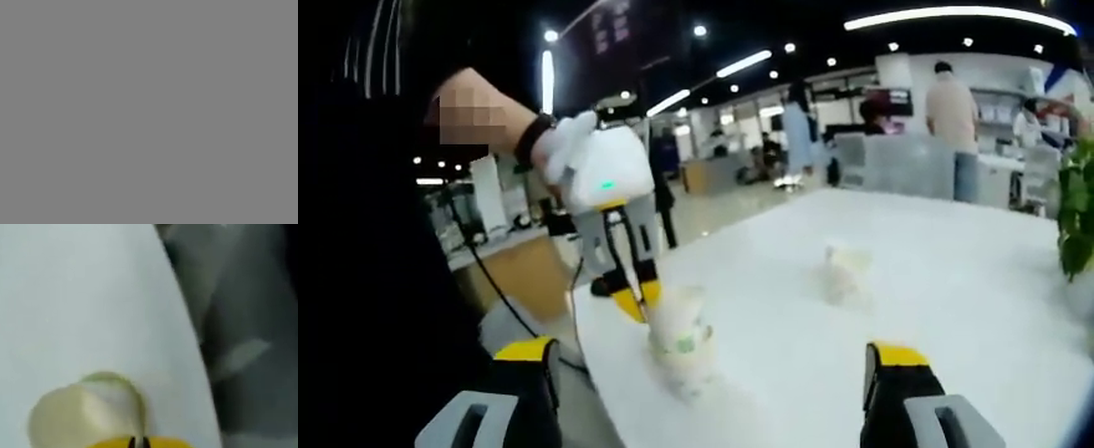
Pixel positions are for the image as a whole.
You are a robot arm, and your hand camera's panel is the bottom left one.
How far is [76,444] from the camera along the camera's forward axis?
0.091 meters

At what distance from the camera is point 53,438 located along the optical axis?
0.305ft

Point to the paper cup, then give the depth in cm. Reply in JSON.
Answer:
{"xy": [82, 426], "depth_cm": 9.3}

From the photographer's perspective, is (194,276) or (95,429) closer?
(95,429)

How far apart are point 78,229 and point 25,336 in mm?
205

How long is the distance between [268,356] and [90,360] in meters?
0.221

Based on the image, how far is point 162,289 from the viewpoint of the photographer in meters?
0.276

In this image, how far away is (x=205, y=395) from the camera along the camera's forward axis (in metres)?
0.242

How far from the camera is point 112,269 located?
28.1 cm

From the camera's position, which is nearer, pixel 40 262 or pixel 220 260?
pixel 220 260

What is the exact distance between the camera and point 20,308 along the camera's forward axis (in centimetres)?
25.9

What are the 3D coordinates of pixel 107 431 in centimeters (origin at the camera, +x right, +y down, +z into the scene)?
(-2.1, 4.9, 9.2)

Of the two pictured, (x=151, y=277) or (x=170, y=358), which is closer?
(x=170, y=358)

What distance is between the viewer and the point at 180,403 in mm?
238

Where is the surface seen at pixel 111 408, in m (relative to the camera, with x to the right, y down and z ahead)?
(-0.019, 0.037, 0.098)

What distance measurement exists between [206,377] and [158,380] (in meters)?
0.064

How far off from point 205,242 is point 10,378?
1.102ft

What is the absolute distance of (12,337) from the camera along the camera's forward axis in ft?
0.810
